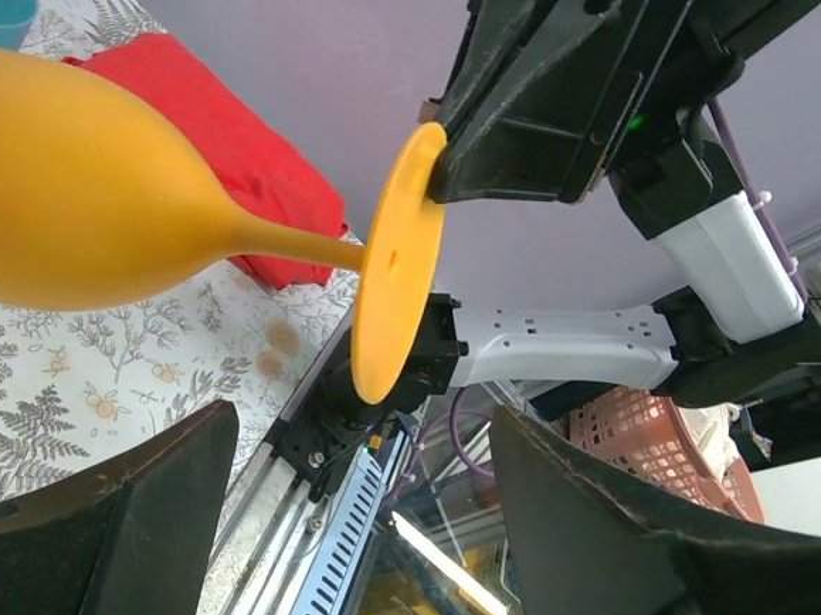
<question>Does the floral cloth at 29,397 appear somewhere other than right of the photo's centre?</question>
<answer>Yes</answer>
<question>Which way does the floral cloth at 29,397 travel if it's shoved inward, toward the photo's middle, left or right?</question>
<answer>Right</answer>
